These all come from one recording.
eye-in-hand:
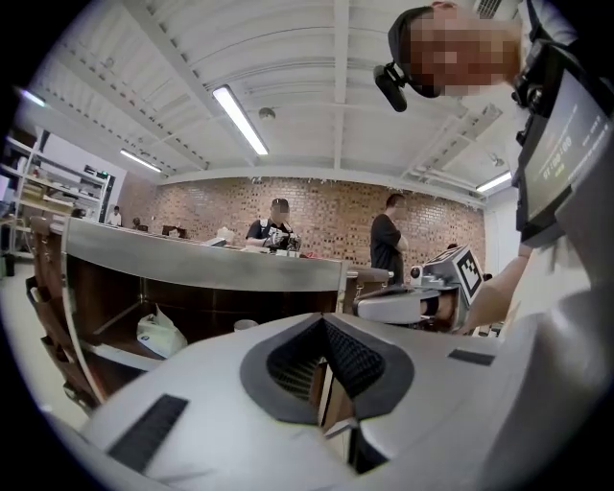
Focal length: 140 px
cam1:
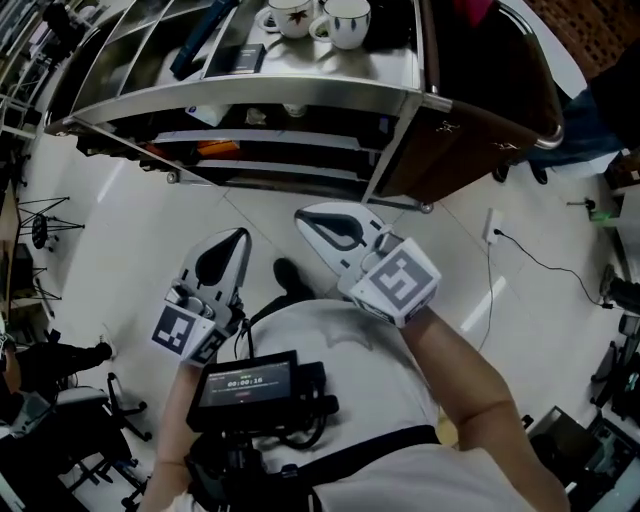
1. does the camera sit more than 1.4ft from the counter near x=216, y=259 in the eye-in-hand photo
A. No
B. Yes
A. No
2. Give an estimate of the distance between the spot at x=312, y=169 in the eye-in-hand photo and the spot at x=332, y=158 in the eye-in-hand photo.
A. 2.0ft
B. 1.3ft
B. 1.3ft
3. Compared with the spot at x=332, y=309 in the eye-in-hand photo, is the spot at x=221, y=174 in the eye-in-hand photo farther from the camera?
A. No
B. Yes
B. Yes
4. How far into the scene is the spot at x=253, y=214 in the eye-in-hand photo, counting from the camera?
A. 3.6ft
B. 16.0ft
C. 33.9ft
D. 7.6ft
D. 7.6ft
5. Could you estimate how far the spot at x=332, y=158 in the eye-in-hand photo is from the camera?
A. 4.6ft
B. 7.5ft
B. 7.5ft
